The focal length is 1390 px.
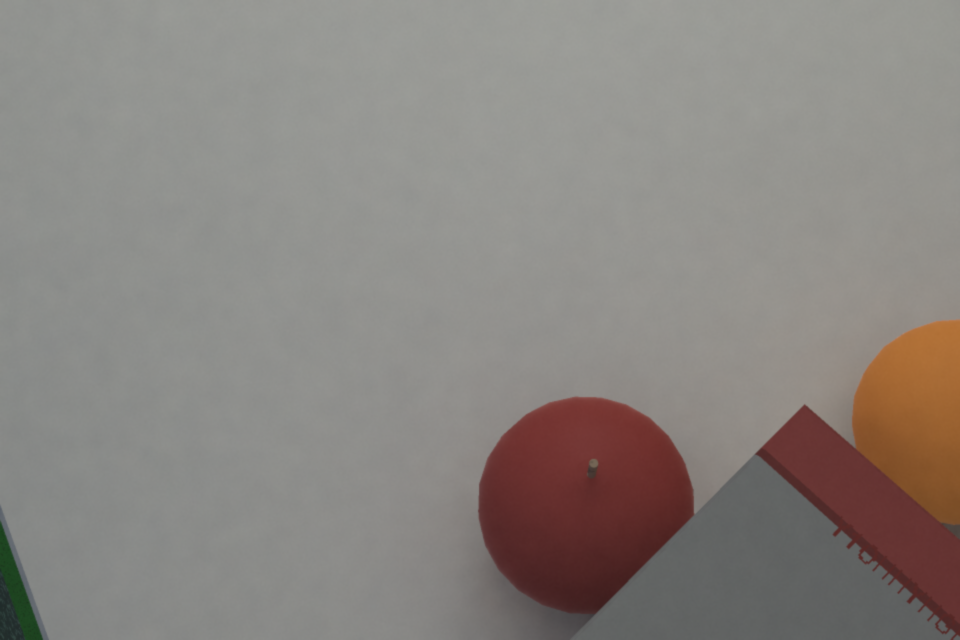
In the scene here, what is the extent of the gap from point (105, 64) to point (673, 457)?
269 mm

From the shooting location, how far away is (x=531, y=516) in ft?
1.298

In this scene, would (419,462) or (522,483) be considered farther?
(419,462)

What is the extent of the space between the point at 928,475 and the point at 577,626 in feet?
0.384

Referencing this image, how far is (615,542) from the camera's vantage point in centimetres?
39.2

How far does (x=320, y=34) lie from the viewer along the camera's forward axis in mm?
530

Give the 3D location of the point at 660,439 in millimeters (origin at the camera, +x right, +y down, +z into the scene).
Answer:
(53, 35, 410)

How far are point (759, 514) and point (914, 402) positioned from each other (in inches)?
7.85

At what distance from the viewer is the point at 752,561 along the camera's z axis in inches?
8.90

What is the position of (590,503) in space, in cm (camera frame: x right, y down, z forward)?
(3.1, 5.2, 39.2)

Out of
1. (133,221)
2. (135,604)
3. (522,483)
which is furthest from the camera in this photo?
(133,221)

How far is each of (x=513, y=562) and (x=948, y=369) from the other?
0.140 metres

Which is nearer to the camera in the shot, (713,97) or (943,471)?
(943,471)

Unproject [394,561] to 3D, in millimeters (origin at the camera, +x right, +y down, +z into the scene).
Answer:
(-28, 78, 447)

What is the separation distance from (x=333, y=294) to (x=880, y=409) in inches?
7.40

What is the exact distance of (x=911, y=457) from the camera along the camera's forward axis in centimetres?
41.1

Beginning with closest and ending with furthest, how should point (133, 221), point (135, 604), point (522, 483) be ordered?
point (522, 483) < point (135, 604) < point (133, 221)

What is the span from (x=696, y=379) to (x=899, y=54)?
0.513 ft

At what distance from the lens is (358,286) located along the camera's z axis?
487 mm

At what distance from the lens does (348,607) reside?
0.441 metres

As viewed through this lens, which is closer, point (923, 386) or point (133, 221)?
point (923, 386)

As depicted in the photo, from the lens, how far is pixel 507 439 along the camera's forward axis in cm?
41.5

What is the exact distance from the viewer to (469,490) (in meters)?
0.456
